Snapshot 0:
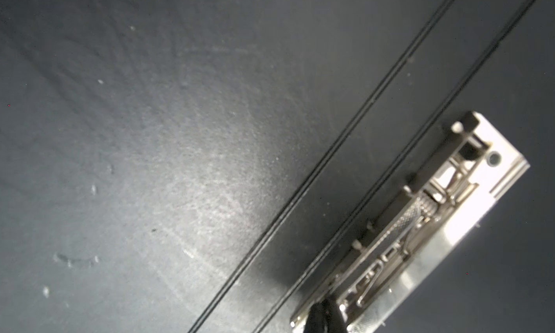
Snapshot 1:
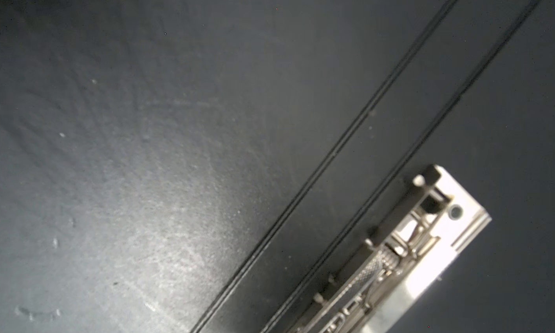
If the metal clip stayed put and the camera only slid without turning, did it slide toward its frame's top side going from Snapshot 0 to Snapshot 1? Yes
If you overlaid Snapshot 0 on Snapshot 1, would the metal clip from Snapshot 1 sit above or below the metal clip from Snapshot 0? Below
